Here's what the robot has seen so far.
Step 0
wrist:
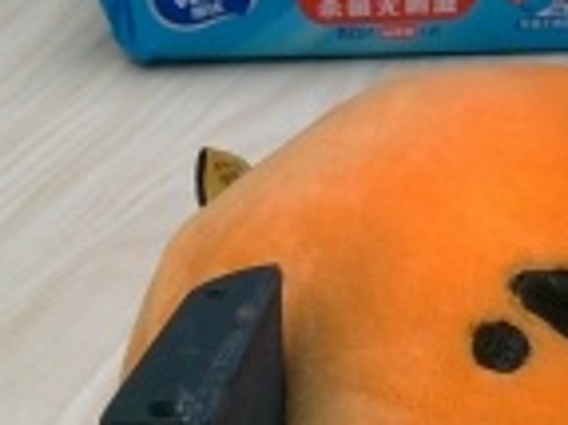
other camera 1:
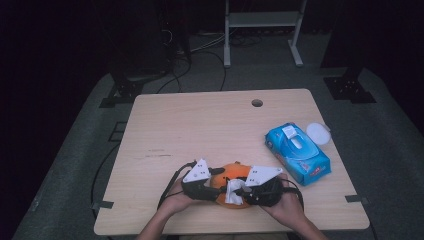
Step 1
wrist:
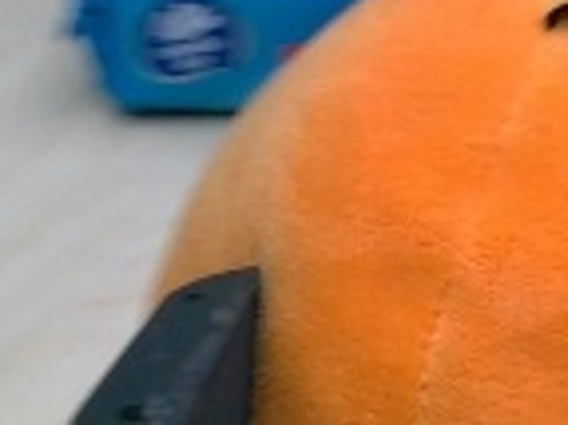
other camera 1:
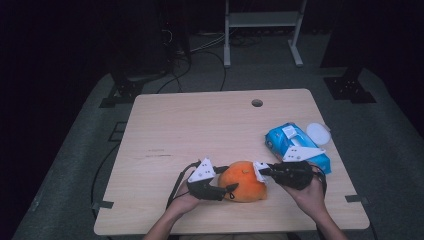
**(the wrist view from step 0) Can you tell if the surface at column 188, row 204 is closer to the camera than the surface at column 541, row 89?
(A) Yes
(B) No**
B

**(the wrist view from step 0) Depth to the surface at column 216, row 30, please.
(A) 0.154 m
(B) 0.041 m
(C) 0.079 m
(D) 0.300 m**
D

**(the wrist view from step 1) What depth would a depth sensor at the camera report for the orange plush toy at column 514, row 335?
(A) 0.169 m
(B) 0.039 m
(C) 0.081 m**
C

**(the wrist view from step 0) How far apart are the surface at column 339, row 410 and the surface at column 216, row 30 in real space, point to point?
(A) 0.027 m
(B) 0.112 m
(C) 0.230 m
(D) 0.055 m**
C

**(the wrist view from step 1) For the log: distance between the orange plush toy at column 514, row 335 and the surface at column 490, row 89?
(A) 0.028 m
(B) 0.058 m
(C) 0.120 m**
A

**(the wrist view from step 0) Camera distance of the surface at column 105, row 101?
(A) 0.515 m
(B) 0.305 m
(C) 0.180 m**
B

